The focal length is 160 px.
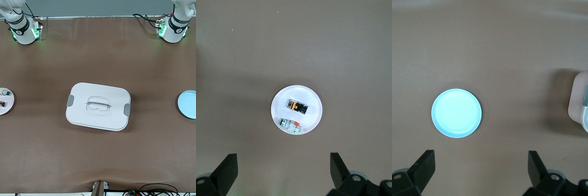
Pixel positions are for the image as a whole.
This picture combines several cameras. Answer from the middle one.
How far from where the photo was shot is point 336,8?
519 millimetres

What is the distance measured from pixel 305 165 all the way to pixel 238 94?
380 mm

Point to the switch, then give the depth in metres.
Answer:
(297,107), 0.552 metres

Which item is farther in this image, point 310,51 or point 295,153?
point 295,153

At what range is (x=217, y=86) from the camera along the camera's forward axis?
579 mm

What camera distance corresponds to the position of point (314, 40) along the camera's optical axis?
0.540 metres

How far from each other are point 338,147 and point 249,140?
345 millimetres

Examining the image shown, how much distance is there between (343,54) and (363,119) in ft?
0.814

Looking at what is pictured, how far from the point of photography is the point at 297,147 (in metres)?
0.615

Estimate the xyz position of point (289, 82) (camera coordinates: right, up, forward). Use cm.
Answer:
(-1.7, 5.6, 57.0)

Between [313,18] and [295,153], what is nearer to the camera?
[313,18]

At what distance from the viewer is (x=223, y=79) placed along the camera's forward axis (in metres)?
0.574

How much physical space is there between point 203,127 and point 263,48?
1.260 ft

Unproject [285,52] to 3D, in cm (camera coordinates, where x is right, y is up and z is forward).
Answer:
(-3.1, 15.7, 55.0)

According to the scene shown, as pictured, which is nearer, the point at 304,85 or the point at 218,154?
the point at 304,85

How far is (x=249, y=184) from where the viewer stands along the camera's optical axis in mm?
652

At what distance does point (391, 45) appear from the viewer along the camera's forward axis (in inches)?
21.08

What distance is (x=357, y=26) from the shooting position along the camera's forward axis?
0.528 metres
